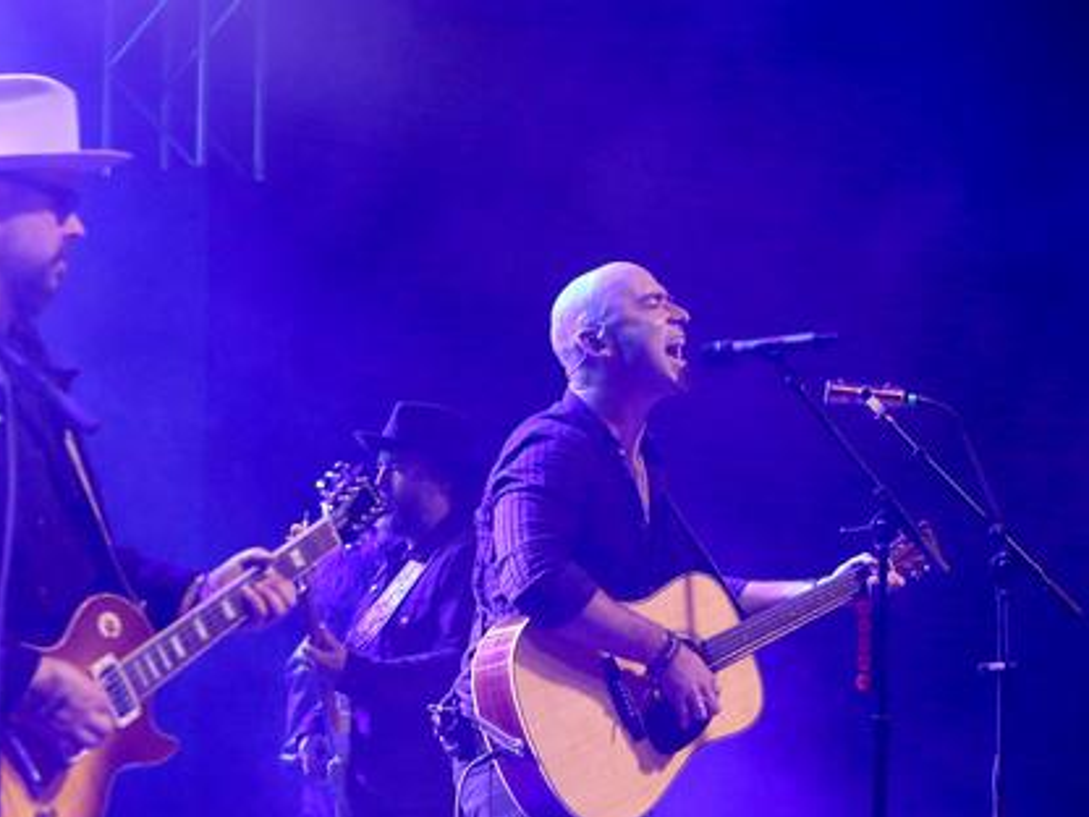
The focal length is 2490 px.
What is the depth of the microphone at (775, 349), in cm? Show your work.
Opposite edges: (697, 353), (837, 339)
Physical size across the view ≈ 33.0 cm
Size in the image = sqrt((837 - 697)^2 + (353 - 339)^2) = 141 px
Distance from the camera = focal length * physical size / size in the image = 2490 * 33.0 / 141 = 582.8 cm
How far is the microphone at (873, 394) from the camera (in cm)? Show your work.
Opposite edges: (823, 391), (924, 399)
Physical size across the view ≈ 24.5 cm
Size in the image = sqrt((924 - 823)^2 + (399 - 391)^2) = 101 px
Distance from the camera = focal length * physical size / size in the image = 2490 * 24.5 / 101 = 604.0 cm
